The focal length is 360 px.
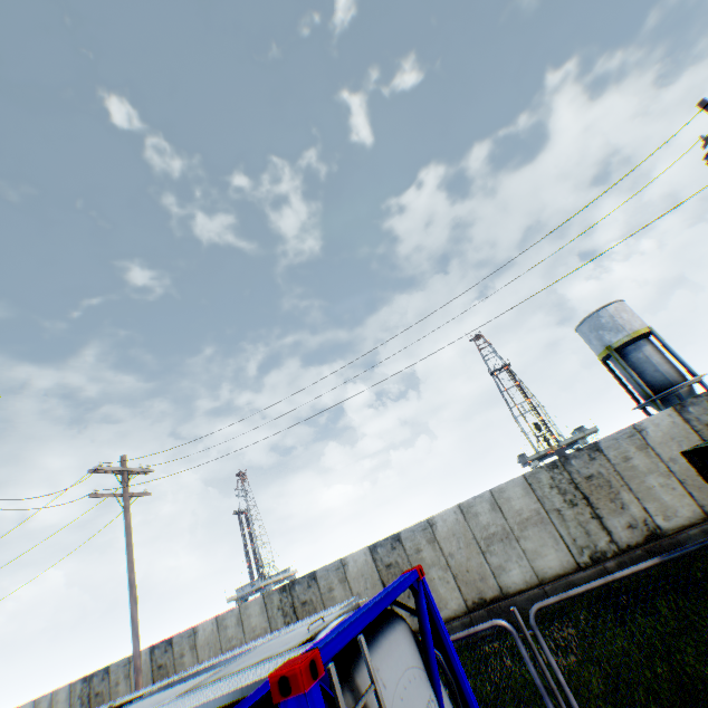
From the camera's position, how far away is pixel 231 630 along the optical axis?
14.2 meters

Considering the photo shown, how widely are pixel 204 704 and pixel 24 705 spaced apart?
25.2 meters

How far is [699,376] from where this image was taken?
25249 millimetres

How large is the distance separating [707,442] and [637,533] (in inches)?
360

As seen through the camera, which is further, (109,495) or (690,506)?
(109,495)

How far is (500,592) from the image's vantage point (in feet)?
36.9

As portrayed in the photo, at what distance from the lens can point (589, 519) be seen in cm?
1095

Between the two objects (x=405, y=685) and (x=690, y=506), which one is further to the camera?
(x=690, y=506)

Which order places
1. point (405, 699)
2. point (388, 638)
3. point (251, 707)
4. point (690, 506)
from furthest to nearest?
1. point (690, 506)
2. point (388, 638)
3. point (405, 699)
4. point (251, 707)

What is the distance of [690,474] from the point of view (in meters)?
10.4

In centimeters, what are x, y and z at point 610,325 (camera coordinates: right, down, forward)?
(2016, -221, 2802)

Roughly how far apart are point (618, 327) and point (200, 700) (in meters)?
33.5

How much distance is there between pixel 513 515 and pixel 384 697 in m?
10.7

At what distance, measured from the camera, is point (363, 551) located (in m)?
13.2

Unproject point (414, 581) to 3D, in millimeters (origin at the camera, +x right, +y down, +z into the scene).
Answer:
(726, 2712, 4261)

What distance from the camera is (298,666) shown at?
201 centimetres

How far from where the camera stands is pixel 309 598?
530 inches

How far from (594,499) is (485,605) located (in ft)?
15.7

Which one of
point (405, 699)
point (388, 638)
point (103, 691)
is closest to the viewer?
point (405, 699)

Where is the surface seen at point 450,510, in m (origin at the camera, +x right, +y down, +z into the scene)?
(3.39, 5.52, 12.53)

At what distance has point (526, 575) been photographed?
11.1 meters

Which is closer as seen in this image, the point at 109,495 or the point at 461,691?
the point at 461,691

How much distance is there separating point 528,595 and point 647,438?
606 centimetres
